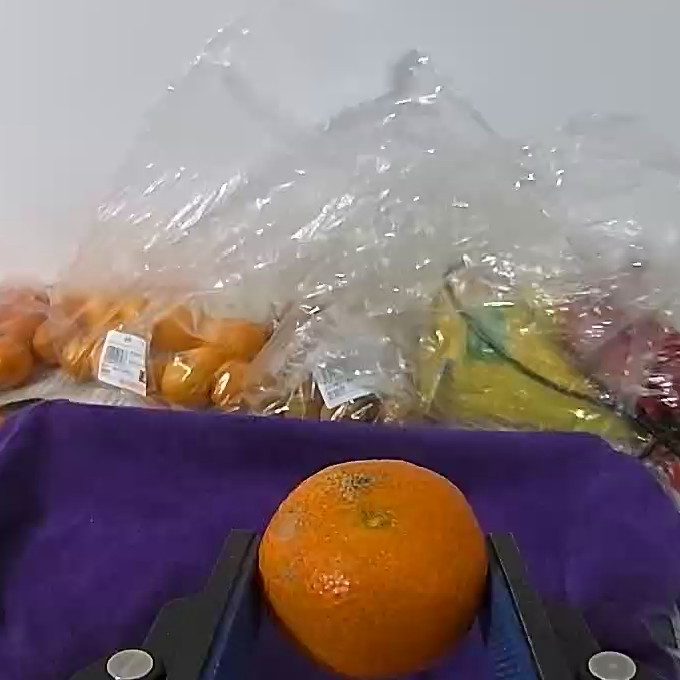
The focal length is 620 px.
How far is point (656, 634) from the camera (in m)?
0.245
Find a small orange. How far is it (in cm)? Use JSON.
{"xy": [9, 362], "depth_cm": 42.2}
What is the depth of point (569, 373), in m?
0.337
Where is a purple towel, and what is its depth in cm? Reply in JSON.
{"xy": [82, 516], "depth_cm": 31.6}
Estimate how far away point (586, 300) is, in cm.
31.2
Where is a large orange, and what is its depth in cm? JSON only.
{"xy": [372, 557], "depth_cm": 9.8}
